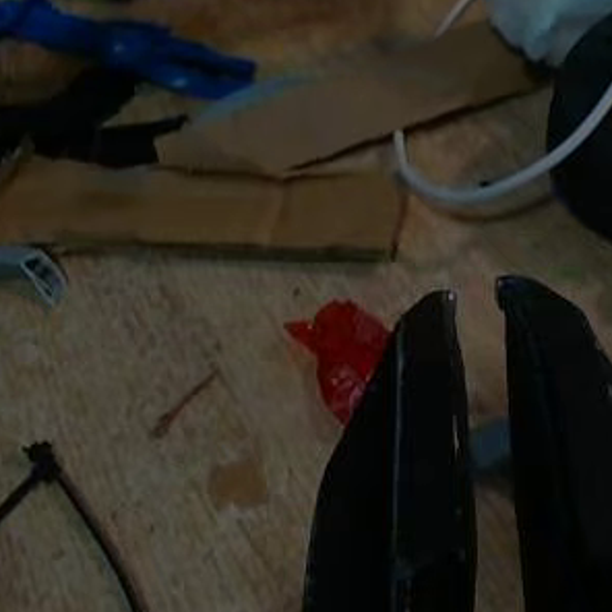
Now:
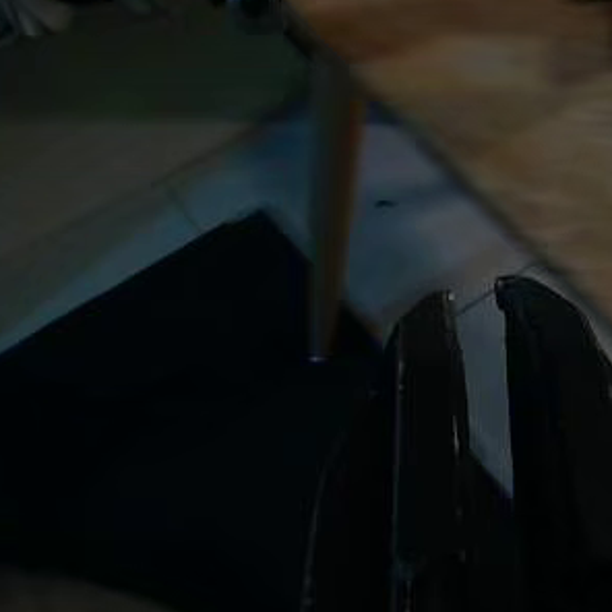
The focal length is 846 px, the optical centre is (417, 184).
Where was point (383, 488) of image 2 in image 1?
on the gripper
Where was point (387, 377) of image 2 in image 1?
on the gripper
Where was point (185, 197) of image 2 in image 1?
hidden
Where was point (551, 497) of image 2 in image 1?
on the gripper
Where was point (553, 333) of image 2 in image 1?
on the gripper
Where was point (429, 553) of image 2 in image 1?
on the gripper
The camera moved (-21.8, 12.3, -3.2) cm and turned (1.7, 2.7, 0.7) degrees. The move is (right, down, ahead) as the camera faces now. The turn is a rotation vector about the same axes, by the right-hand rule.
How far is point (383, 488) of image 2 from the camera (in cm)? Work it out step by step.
Same point in image 1: it moves with the camera, so can't triangulate
Depth by eye: about 7.3 cm
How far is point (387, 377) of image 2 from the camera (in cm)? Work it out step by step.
Same point in image 1: it moves with the camera, so can't triangulate
Depth by eye: about 8.6 cm
